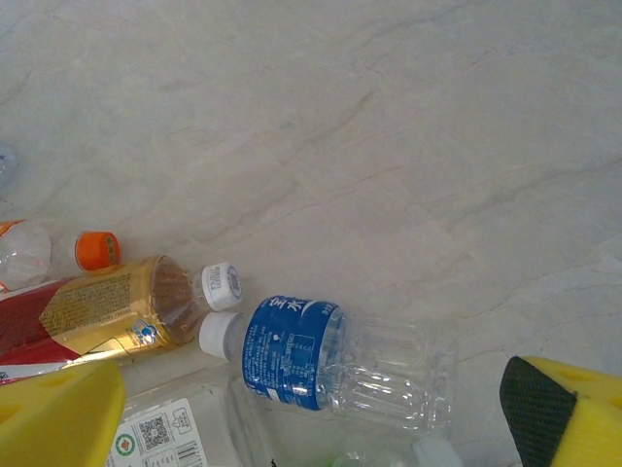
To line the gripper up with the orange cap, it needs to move 16.0cm left.
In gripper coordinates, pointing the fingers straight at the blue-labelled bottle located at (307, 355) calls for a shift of 0.1cm left and 7.9cm down.
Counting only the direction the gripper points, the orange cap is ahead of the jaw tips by 18.5cm.
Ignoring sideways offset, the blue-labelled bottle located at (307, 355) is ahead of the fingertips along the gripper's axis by 9.0cm.
